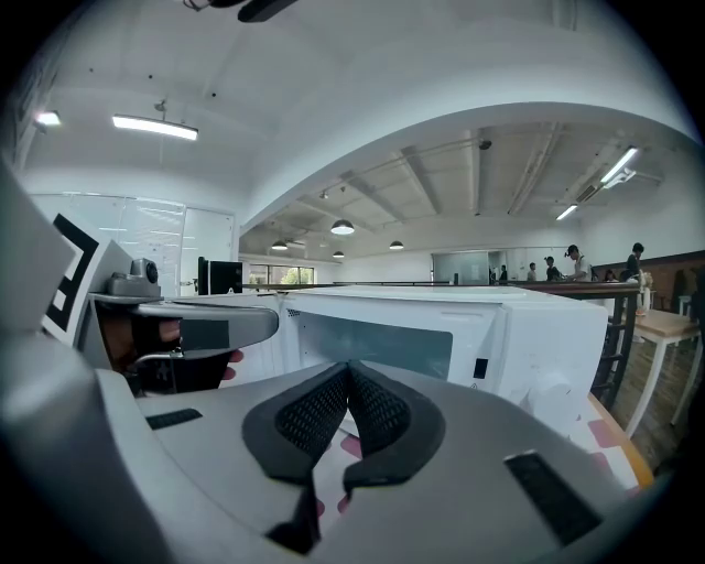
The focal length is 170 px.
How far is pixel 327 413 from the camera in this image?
76 mm

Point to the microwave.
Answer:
(441, 336)

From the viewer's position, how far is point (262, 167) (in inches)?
95.70

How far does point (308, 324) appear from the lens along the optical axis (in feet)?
1.250

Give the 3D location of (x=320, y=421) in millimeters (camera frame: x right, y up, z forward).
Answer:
(-17, -75, 70)

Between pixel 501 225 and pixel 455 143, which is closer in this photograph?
pixel 455 143

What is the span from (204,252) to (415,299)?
3.542 meters

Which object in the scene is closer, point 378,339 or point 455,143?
point 378,339

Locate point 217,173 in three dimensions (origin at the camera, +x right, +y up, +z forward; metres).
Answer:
(-2.590, 2.003, 2.351)

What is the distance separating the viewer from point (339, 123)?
1368mm

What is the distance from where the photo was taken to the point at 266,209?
90.56 inches

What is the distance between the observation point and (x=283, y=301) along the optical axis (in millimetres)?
304

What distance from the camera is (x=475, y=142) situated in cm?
185.8

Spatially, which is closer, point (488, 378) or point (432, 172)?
point (488, 378)

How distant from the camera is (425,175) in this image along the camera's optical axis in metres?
3.221

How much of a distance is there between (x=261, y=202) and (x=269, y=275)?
339.1cm

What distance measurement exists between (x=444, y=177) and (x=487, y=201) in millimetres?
1661

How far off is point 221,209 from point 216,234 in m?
0.472
